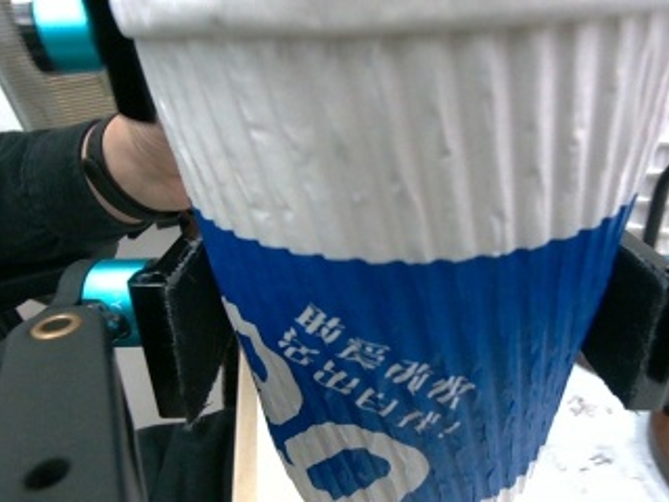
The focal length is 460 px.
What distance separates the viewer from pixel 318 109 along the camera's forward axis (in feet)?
0.15

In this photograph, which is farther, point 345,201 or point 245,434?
point 245,434

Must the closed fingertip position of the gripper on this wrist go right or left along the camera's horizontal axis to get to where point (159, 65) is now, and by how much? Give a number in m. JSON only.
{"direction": "left", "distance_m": 0.035}

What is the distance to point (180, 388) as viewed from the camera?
0.271 ft

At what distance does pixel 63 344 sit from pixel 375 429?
0.05m

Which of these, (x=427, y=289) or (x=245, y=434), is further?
(x=245, y=434)

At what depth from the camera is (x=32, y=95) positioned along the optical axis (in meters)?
2.16

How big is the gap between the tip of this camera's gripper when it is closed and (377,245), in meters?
0.06

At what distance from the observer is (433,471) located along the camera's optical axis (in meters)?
0.07

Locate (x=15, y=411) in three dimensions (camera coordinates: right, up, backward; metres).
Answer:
(-0.035, -0.018, -0.052)

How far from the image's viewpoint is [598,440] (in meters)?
0.21

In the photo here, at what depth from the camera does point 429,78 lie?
43mm

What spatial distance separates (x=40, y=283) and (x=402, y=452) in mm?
395

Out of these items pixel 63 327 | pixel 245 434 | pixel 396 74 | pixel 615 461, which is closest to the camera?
pixel 396 74

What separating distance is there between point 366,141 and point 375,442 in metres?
0.05

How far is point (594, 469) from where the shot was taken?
0.20 metres

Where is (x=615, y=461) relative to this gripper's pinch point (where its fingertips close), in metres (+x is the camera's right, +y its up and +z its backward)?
(0.116, -0.091, -0.091)

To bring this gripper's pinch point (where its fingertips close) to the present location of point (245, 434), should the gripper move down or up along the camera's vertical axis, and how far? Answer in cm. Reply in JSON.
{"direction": "down", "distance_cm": 9.7}

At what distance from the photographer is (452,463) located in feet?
0.24

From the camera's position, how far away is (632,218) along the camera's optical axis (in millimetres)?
209

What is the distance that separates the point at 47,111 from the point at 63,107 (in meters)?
0.08

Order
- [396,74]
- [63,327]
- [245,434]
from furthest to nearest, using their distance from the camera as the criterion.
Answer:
[245,434] → [63,327] → [396,74]

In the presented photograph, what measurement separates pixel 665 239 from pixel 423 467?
0.20m

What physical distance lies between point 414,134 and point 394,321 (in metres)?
0.02

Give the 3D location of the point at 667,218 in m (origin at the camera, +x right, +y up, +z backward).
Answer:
(0.153, 0.015, -0.200)

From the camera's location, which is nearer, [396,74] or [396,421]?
[396,74]

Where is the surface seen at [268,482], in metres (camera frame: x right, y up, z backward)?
(-0.033, -0.116, -0.228)
